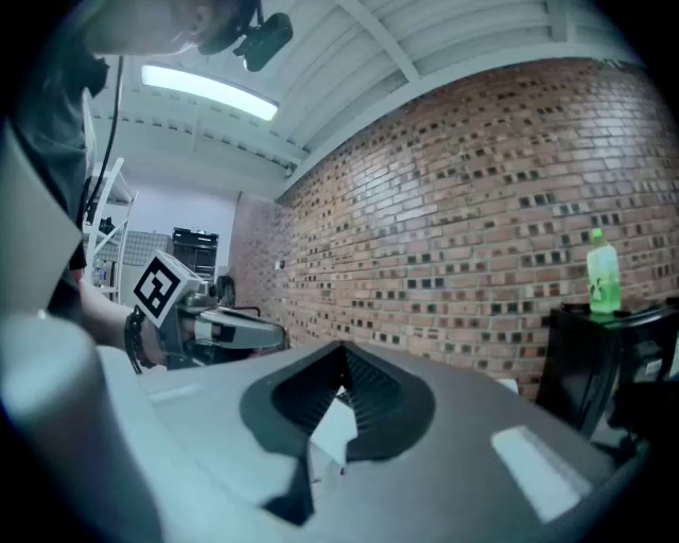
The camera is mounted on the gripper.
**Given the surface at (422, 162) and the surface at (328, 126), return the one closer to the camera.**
Looks like the surface at (422, 162).

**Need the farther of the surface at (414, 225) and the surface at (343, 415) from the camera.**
The surface at (414, 225), I'd say.

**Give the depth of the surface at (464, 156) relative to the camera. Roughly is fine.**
Around 60 cm.

